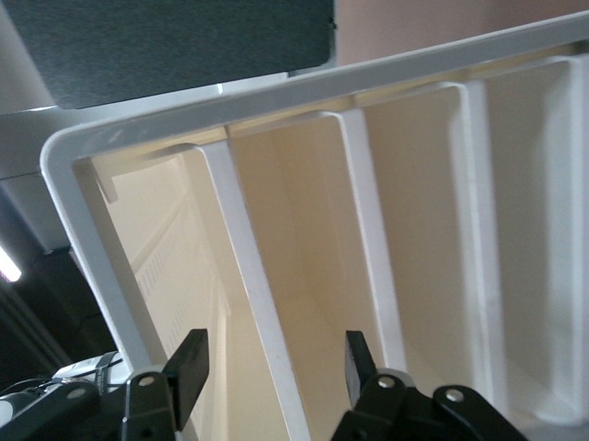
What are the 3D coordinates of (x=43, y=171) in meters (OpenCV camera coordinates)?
(-0.103, -0.022, 0.143)

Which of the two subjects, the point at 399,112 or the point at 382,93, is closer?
the point at 382,93

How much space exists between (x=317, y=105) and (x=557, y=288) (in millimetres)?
210

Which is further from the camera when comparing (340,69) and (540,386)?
(540,386)

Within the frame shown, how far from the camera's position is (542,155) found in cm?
22.4

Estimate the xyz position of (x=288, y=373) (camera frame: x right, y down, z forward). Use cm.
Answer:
(-0.5, 8.1, 19.3)

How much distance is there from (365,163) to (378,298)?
7.6cm

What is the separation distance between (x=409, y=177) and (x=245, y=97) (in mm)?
118

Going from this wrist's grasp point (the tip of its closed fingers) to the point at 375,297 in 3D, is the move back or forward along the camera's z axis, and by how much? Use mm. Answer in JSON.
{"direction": "forward", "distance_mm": 34}

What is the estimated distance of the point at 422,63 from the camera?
0.17 meters

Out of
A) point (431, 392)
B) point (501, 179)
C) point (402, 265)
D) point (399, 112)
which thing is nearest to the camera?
point (399, 112)

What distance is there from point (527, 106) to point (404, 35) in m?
0.23

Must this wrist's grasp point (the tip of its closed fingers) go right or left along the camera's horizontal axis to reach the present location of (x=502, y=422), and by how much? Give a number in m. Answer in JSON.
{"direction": "right", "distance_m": 0.066}

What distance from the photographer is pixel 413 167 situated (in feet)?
0.72

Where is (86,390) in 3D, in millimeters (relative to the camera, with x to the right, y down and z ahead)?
(-63, 49, 105)

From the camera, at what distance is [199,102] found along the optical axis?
14.9 cm

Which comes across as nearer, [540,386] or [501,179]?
[501,179]

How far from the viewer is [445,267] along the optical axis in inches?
9.41

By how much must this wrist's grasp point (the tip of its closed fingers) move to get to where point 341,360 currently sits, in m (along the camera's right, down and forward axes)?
(0.058, 0.083, 0.214)

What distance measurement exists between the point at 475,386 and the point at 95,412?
0.24 meters

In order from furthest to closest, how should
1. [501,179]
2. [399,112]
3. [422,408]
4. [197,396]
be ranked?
[501,179]
[399,112]
[197,396]
[422,408]

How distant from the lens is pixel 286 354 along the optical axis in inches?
7.51

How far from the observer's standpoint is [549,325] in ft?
0.84

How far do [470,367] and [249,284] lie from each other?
175mm

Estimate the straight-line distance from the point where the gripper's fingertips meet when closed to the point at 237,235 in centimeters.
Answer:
6.0

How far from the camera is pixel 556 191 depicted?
222 millimetres

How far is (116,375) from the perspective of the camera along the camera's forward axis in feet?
2.02
